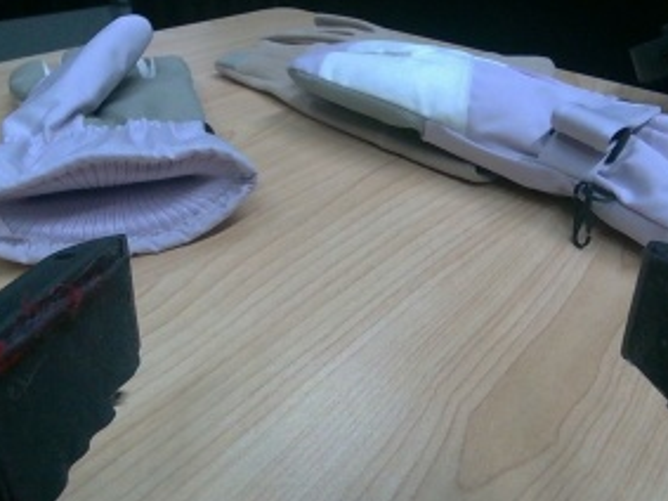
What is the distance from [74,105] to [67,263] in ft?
0.666

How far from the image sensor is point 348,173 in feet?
0.897

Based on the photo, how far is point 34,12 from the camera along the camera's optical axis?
2.936 ft

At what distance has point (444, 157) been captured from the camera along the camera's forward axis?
0.274 metres

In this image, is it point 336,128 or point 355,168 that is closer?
point 355,168

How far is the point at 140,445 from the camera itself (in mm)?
144

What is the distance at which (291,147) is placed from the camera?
299 millimetres

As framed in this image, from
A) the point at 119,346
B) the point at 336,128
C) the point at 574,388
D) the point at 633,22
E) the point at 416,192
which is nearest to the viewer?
the point at 119,346

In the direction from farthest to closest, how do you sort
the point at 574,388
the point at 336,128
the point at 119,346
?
the point at 336,128
the point at 574,388
the point at 119,346

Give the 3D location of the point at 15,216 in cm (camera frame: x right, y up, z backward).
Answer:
(-12.4, 1.3, -19.8)

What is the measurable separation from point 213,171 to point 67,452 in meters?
0.158

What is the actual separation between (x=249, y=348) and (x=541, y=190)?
0.159 metres

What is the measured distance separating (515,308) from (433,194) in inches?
3.31

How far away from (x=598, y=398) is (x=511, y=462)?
0.040m

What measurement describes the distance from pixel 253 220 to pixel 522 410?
0.455 feet

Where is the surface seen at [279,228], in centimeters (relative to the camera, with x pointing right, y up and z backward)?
(-2.5, 1.0, -23.2)

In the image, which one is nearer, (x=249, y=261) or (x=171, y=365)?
(x=171, y=365)

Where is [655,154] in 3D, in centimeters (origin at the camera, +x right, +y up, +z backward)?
(13.4, 4.0, -21.2)

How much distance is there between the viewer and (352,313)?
0.617 ft

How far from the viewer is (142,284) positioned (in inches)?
7.83

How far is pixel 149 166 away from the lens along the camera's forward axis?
0.204 m

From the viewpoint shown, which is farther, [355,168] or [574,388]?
[355,168]

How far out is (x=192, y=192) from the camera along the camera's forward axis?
219mm
